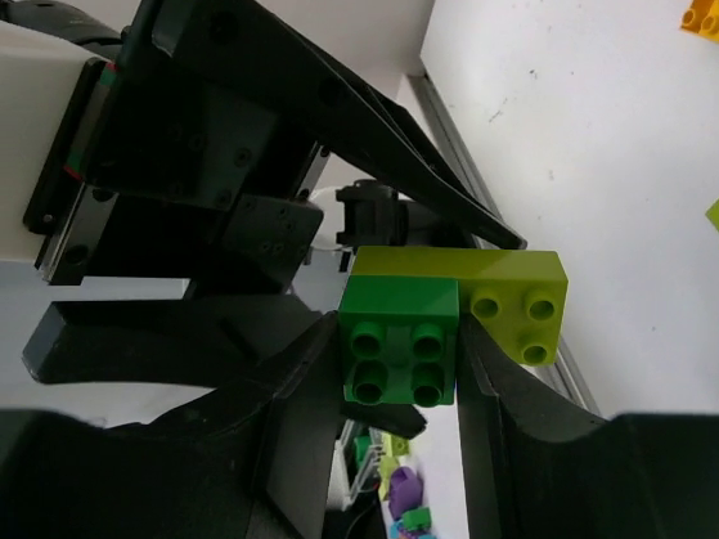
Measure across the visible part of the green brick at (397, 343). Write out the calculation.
Actual size ≈ 3.6 cm
Edge pixels: (395, 404), (400, 277)
Apparent size = √((400 - 395)² + (404 - 277)²) = 127 px
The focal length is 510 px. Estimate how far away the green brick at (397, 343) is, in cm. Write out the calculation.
Distance from the camera = focal length · actual size / apparent size = 510 · 3.6 / 127 = 14.5 cm
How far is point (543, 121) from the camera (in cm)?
45.9
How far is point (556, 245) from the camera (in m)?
0.441
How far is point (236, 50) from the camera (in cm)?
11.9
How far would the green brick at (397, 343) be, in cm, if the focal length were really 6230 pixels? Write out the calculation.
Distance from the camera = focal length · actual size / apparent size = 6230 · 3.6 / 127 = 176.6 cm
